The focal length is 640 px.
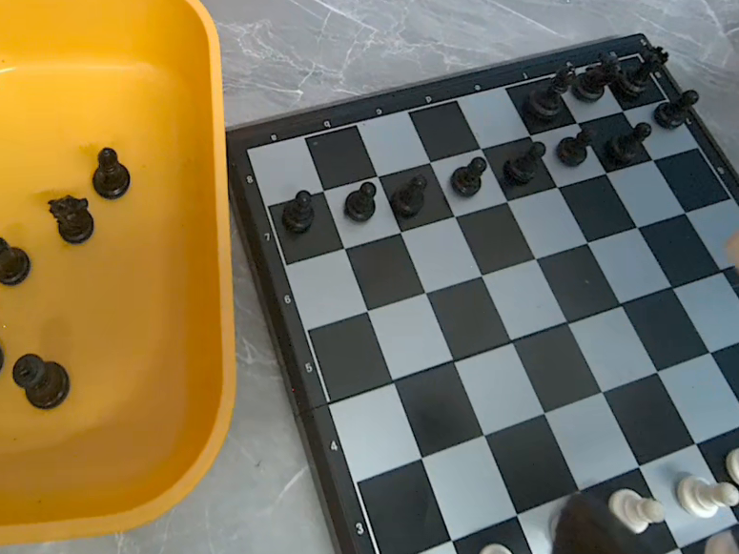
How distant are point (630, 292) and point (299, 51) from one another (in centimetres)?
22.1

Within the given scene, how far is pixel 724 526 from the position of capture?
337 millimetres

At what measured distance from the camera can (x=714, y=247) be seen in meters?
0.387

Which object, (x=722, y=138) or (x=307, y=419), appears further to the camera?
(x=722, y=138)

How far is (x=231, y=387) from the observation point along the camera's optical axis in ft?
0.821

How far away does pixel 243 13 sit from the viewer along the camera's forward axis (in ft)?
1.264

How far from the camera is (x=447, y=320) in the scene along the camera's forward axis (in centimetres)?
33.5

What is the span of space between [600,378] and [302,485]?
0.151m

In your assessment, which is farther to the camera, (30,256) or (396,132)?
(396,132)

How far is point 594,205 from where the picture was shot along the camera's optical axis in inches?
14.90

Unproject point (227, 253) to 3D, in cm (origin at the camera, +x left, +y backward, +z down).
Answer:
(6.1, -26.6, -1.0)

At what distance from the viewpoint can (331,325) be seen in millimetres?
320

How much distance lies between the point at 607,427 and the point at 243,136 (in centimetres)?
22.0

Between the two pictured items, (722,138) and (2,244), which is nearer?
(2,244)

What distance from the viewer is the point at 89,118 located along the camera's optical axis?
33.2cm

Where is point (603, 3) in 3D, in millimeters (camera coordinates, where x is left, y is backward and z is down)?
(-156, -456, -178)

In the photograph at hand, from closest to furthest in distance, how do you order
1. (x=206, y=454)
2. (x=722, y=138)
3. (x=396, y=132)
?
(x=206, y=454) < (x=396, y=132) < (x=722, y=138)

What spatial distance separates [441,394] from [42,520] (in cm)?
17.9

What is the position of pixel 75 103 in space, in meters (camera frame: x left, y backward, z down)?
(0.168, -0.334, -0.091)

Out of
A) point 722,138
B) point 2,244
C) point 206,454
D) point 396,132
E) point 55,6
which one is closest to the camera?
point 206,454

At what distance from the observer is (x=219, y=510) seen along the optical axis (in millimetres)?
298

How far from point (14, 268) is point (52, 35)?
124mm
